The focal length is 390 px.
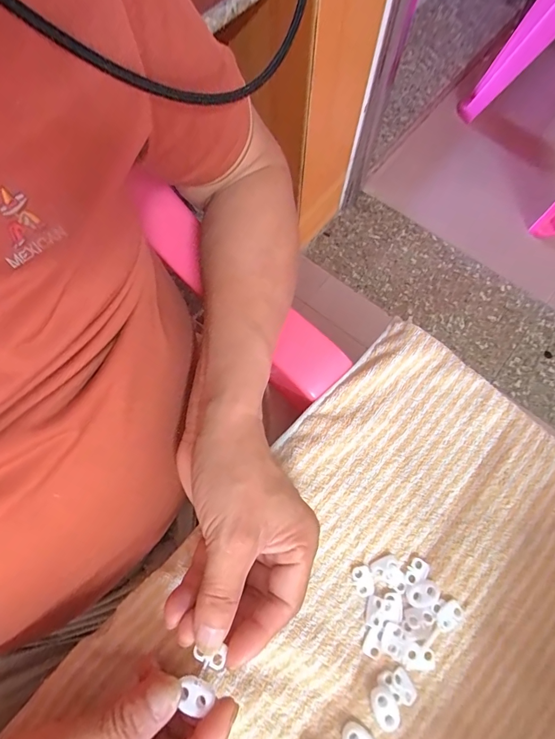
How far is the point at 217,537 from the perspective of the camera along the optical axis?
205 millimetres

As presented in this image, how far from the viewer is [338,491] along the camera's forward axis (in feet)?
0.941

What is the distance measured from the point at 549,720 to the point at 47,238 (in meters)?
0.401

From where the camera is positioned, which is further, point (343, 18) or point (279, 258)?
point (343, 18)

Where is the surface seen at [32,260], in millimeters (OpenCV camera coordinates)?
(-111, -50, 178)

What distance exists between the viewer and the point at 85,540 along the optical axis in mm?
233

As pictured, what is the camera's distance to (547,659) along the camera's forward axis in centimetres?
25.7

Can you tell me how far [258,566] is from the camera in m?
0.247

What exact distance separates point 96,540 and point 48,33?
25.5 centimetres

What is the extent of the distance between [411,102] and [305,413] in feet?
3.486

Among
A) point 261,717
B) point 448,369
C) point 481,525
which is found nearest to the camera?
point 261,717

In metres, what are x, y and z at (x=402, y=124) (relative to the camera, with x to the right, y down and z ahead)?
(0.306, -0.597, 0.954)

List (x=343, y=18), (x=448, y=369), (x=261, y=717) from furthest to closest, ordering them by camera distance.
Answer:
(x=343, y=18)
(x=448, y=369)
(x=261, y=717)

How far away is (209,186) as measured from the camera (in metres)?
0.302

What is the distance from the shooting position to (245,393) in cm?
24.3

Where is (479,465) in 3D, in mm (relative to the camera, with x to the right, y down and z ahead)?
(152, 73, 295)

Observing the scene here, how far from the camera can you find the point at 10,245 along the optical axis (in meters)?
0.172

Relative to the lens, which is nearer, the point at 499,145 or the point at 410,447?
the point at 410,447

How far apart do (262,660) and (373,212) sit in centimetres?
94.6

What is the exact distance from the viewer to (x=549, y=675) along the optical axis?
0.834 feet

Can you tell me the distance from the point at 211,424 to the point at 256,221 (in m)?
0.161

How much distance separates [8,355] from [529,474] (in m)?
0.344

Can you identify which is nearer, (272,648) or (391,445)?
(272,648)
